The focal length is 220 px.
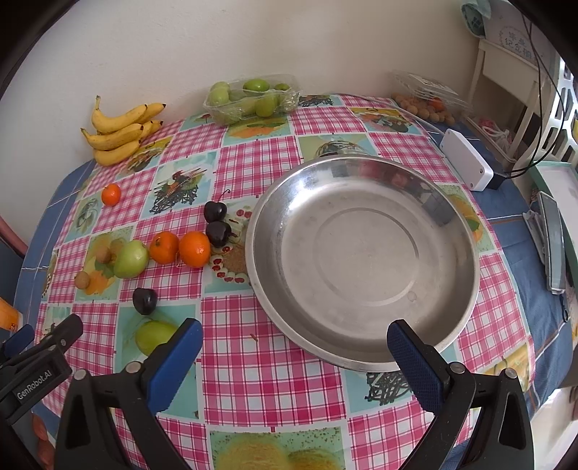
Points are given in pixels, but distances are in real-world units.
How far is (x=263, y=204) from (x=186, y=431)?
0.769 feet

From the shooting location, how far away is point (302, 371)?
0.549 feet

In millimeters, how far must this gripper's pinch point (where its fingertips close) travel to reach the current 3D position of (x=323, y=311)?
69

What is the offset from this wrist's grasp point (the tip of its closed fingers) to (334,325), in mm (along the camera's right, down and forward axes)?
(35, 25, 55)

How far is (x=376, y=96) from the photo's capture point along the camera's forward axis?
413mm

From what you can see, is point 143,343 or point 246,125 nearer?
point 143,343

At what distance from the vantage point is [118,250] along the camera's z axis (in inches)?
9.56

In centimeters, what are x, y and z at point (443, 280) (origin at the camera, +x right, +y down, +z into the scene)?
(15.5, 2.7, 19.1)

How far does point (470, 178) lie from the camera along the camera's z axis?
24.8cm

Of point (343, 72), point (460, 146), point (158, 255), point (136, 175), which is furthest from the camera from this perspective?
point (343, 72)

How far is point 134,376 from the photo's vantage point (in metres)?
0.06

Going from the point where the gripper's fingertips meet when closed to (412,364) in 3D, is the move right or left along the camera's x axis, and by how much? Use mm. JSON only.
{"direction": "right", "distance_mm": 48}

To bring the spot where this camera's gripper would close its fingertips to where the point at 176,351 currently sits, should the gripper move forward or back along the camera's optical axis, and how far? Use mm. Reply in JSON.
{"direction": "back", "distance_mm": 54}

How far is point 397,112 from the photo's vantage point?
0.37 meters

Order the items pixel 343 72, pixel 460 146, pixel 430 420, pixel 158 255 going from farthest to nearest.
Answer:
pixel 343 72
pixel 460 146
pixel 158 255
pixel 430 420

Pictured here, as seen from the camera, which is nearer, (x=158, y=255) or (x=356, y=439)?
(x=356, y=439)

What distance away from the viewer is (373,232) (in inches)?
8.98

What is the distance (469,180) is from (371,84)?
33.5cm

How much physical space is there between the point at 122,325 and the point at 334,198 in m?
0.29

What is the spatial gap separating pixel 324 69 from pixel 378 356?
54.4 centimetres

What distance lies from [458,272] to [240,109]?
0.41m

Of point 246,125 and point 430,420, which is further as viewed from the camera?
point 246,125

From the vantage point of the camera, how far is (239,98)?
353mm

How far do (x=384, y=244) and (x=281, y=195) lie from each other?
0.396 feet

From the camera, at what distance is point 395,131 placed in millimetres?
323

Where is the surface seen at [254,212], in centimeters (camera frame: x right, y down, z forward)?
(-3.7, -4.1, 20.9)

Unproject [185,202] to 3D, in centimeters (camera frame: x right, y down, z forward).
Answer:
(-14.6, -7.1, 27.0)
